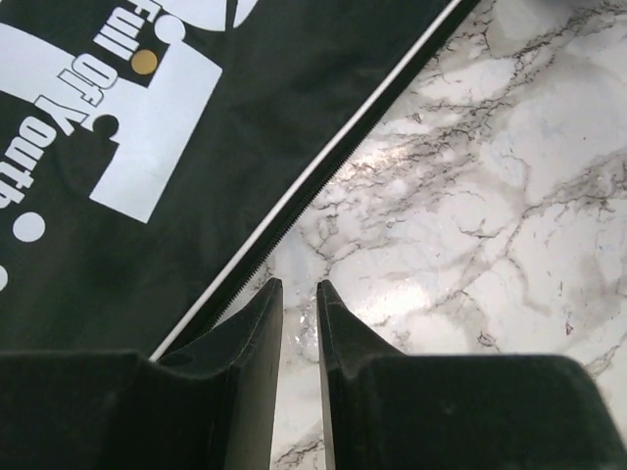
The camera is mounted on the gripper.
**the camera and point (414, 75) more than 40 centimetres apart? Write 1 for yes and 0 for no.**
0

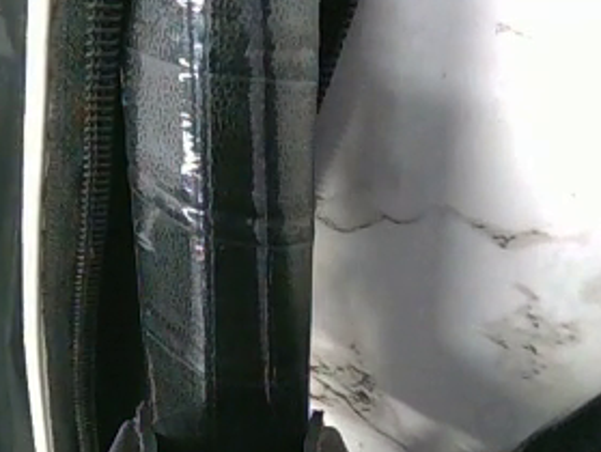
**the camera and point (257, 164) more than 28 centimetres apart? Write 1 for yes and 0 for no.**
0

